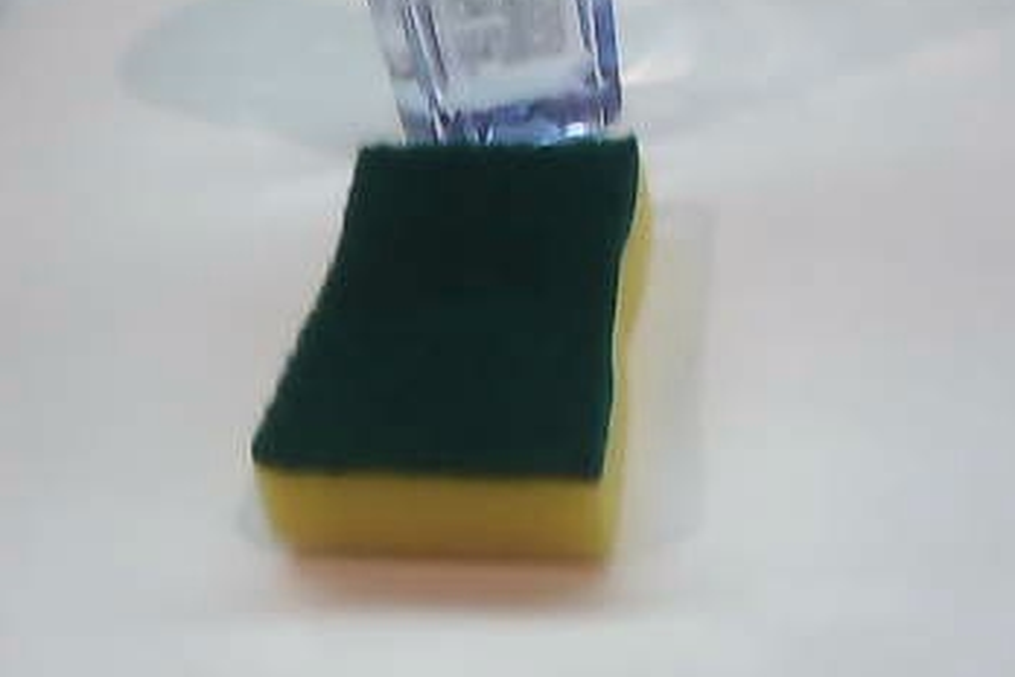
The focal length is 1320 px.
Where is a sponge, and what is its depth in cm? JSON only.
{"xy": [444, 418], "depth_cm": 25.8}
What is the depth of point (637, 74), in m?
0.376
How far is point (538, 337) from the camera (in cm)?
27.0
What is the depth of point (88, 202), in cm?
37.3
